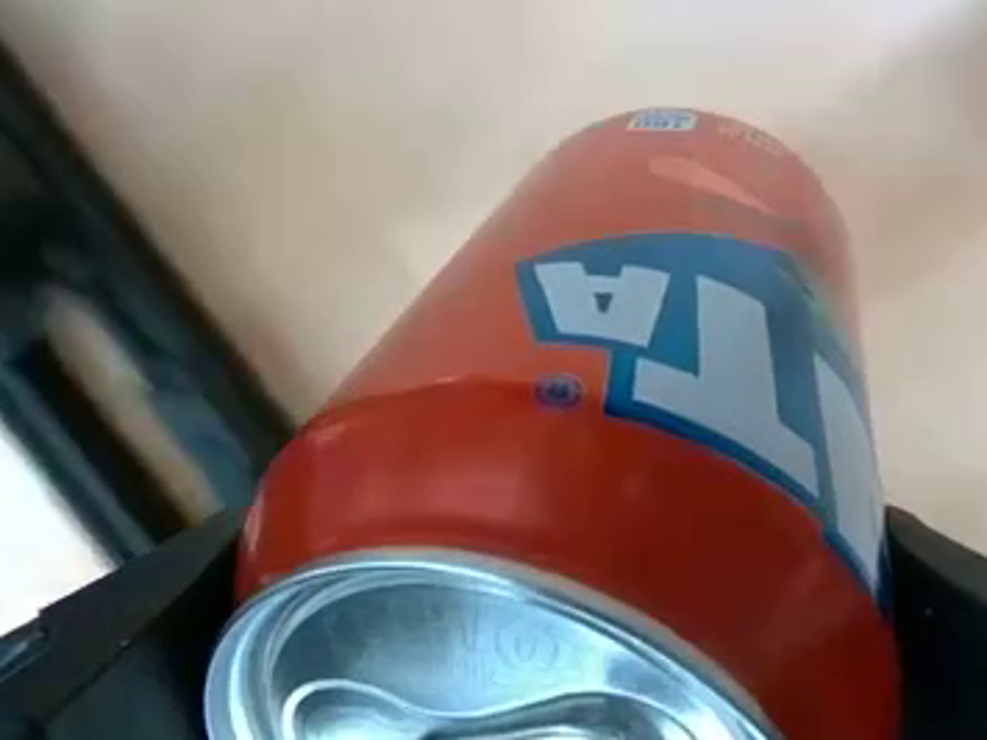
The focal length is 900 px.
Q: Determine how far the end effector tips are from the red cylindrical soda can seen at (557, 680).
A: 3.8 cm.
